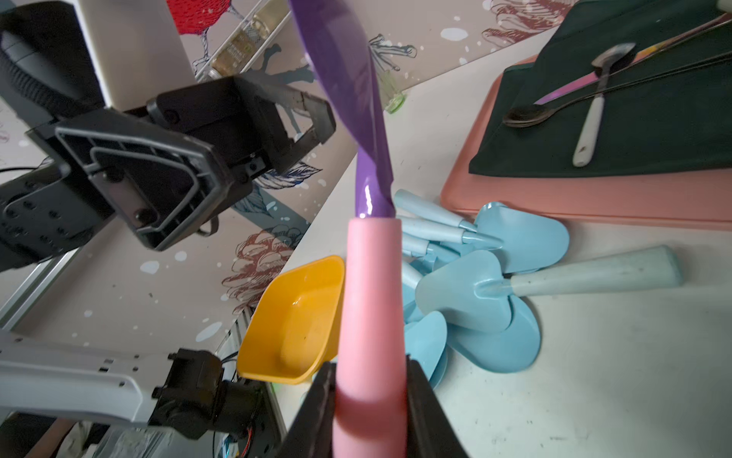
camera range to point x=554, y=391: 0.19 m
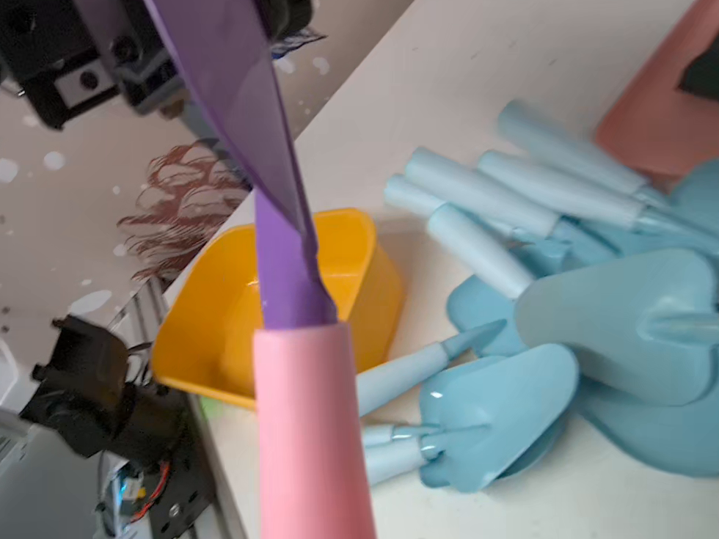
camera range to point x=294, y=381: 0.08 m
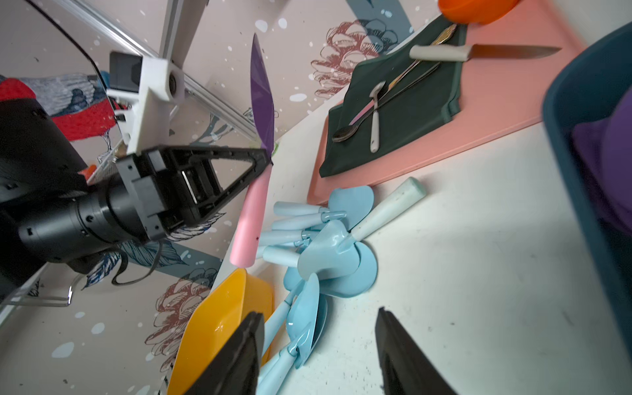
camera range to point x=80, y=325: 0.53 m
